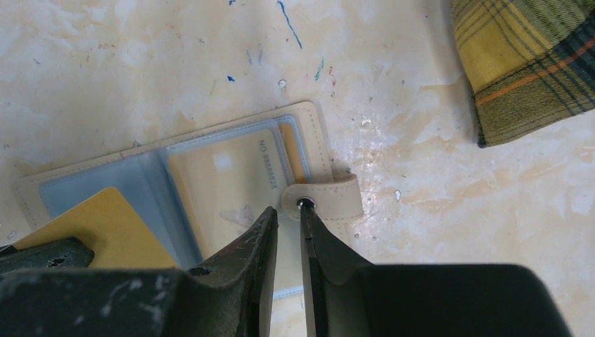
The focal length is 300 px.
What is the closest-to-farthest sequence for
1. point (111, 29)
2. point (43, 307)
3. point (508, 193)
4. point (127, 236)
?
point (43, 307) → point (127, 236) → point (111, 29) → point (508, 193)

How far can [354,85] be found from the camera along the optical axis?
6.02 inches

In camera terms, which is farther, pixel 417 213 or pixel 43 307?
pixel 417 213

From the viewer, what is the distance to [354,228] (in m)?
0.17

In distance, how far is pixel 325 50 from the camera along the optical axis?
0.15 meters

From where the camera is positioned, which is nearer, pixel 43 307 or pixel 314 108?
pixel 43 307

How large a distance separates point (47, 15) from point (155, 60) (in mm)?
54

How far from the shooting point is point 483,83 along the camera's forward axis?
0.13 m

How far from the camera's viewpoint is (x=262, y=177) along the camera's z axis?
0.537 feet

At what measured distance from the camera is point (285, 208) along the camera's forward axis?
0.17m

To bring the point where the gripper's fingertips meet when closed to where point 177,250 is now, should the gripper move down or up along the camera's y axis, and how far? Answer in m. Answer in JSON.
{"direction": "down", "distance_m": 0.025}

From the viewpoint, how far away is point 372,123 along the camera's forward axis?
0.16m

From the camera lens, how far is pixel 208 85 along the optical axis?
15.2 cm

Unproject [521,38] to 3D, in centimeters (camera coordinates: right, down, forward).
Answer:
(8.0, -4.7, 10.7)

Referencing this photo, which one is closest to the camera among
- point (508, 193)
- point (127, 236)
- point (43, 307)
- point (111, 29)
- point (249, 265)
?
point (43, 307)

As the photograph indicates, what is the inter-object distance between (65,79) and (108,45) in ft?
0.09

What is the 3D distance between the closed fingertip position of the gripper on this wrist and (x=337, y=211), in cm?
2.9

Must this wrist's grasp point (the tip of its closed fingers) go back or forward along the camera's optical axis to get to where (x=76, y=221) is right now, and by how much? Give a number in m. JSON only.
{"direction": "back", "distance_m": 0.035}

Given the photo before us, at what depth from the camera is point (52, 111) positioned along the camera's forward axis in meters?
0.15

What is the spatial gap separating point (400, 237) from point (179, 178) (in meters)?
0.13

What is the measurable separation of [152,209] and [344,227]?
4.16 inches

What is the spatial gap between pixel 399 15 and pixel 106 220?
0.16 m

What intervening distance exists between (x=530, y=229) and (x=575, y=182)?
0.115 ft

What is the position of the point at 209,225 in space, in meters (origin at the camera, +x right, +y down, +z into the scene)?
(-0.049, 0.030, 0.169)

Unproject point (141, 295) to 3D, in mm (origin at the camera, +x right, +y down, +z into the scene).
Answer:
(-16, 13, 32)

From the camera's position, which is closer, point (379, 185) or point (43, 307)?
point (43, 307)

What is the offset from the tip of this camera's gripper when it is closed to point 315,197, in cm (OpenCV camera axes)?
(1.3, -0.6, 1.4)
